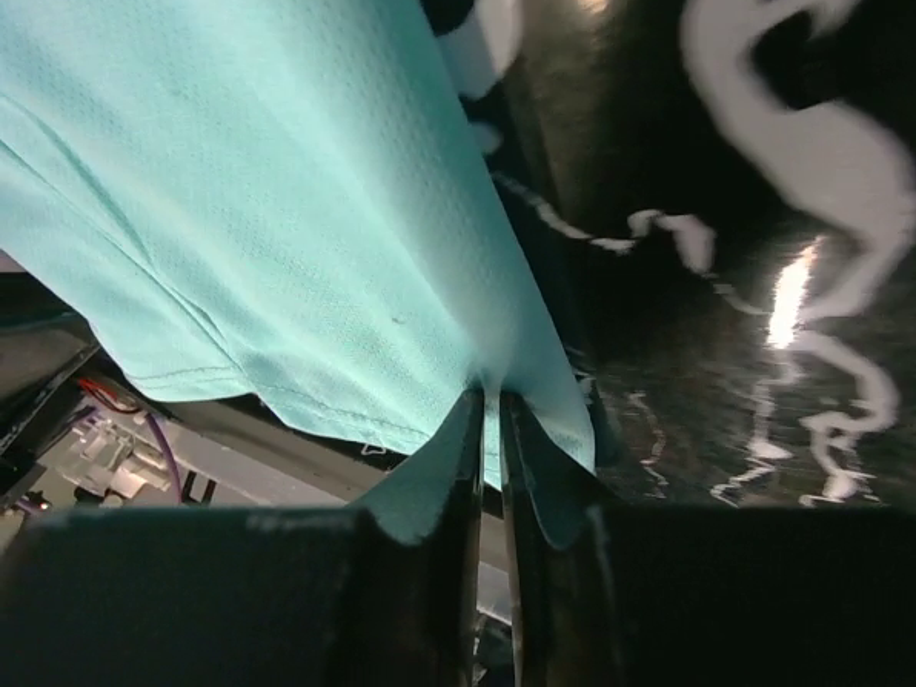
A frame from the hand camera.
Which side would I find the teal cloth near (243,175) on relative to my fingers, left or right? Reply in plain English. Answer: Relative to the end effector, the teal cloth near (243,175) falls on the left.
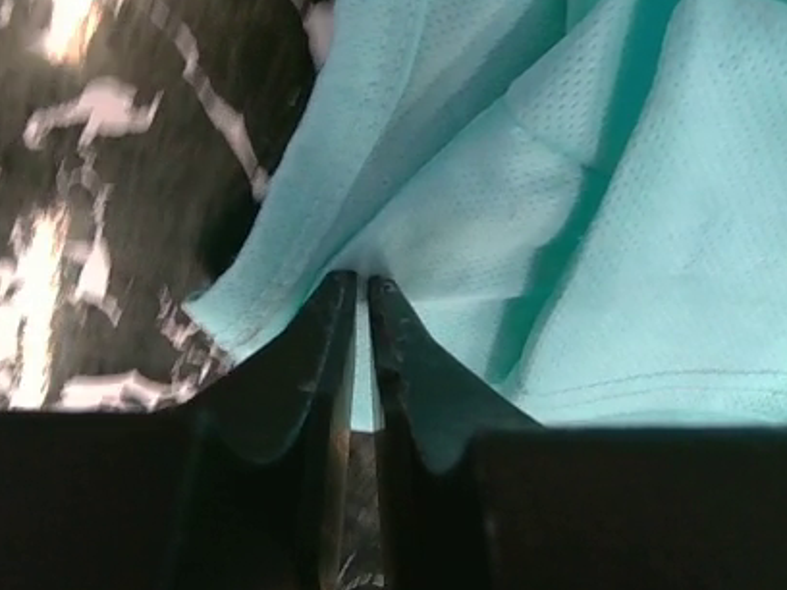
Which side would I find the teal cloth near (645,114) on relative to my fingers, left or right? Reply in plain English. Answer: Relative to the end effector, the teal cloth near (645,114) falls on the right.
